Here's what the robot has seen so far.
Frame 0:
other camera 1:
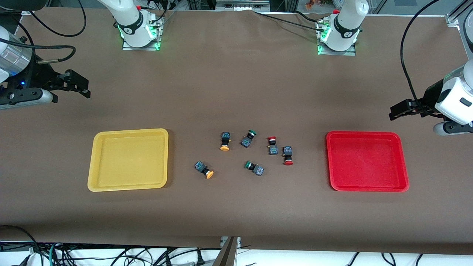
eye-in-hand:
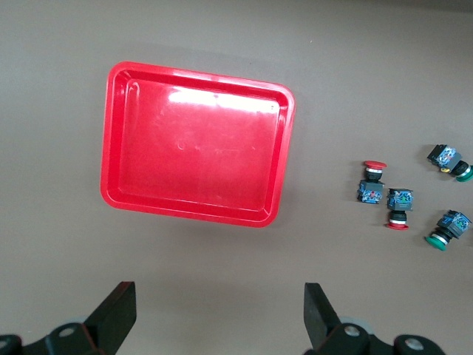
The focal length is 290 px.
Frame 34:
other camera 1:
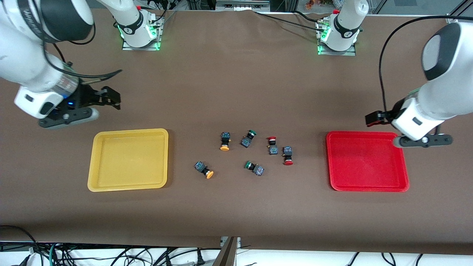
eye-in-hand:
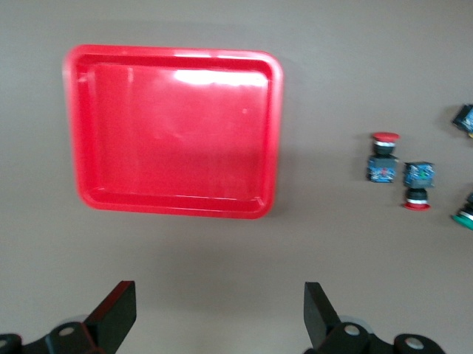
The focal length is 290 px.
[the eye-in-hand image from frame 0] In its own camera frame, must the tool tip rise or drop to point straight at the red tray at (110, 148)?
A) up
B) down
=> A
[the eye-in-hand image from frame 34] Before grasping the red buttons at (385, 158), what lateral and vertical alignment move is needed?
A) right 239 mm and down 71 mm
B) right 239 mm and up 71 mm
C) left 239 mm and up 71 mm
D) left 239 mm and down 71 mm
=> B
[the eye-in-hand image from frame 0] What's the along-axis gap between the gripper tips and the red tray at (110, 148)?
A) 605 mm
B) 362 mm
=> B
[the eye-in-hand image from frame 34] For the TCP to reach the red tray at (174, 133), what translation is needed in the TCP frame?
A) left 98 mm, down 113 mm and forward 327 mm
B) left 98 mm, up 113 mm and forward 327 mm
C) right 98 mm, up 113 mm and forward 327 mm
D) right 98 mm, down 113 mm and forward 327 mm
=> B
